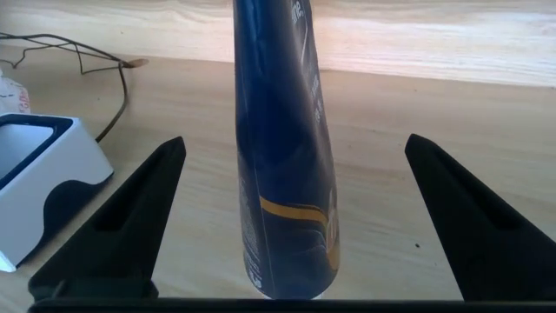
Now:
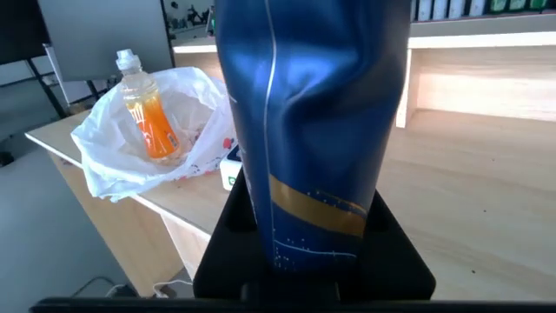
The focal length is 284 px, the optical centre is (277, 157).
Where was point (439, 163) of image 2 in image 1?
[338, 154]
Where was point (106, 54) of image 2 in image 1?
out of view
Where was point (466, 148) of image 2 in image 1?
[374, 125]
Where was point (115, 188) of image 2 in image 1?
out of view
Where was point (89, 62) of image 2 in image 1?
out of view
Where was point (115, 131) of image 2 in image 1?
out of view
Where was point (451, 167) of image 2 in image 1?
[355, 159]
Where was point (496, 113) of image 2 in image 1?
[406, 73]
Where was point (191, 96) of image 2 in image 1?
out of view
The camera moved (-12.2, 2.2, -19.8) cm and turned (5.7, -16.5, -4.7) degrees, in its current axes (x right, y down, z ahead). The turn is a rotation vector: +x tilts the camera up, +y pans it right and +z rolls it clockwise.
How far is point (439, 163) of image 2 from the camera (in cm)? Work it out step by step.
Match in image 1: (338, 154)
Lens distortion: small
With the camera's turn undone = (338, 154) rotated by (-5.7, 16.5, 4.7) degrees = (431, 193)
Parallax in y = 193 - 163 = 30 px
Pixels from centre = 193 - 157 = 36 px
Depth = (focal length · move down - pixels from centre · move ahead) / parallax = (284 · 2.2 - 36 · (-19.8)) / 30 = (624.8 - (-712.8)) / 30 = 1337.6 / 30 = 44.6 cm
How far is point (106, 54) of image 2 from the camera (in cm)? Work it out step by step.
Match in image 1: out of view, so can't triangulate
Depth ≈ 103.9 cm
